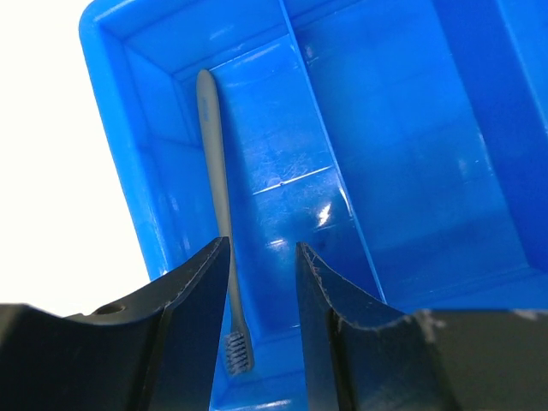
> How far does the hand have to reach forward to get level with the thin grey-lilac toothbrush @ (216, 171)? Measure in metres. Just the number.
0.062
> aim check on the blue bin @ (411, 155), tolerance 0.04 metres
no
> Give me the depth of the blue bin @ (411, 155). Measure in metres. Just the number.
0.198
